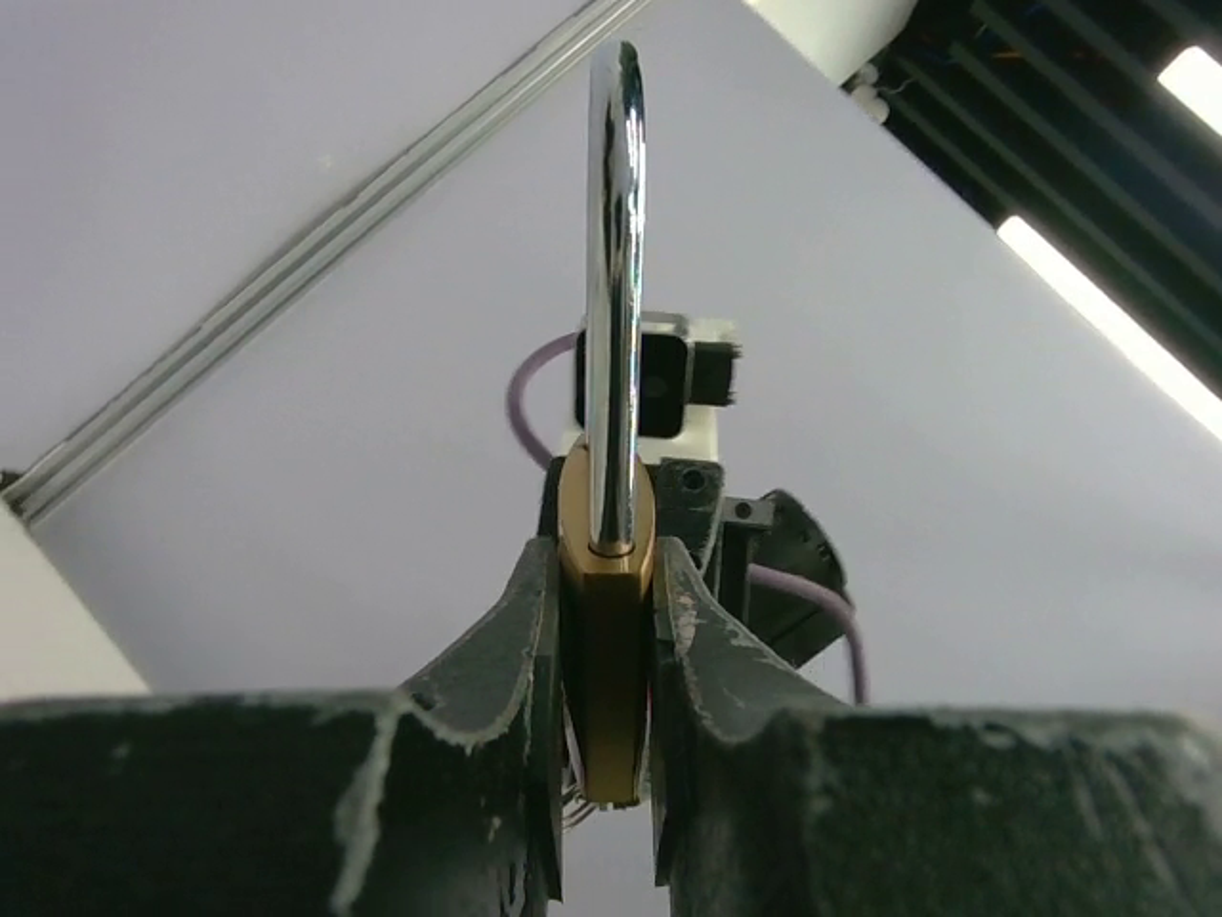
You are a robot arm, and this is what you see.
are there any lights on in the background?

yes, there are bright strip lights on at the right.

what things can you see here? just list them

a padlock, gripper jaws, another camera-like device, purple cables, ceiling lights

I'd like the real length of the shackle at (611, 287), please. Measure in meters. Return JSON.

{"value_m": 0.070}

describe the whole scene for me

two dark, worn gripper jaws are holding a brass-coloured padlock upright, with its shiny metal loop at the top. behind it is some black and white equipment with purple cables, against a pale wall. a dark slatted ceiling with bright strip lights shows at the upper right.

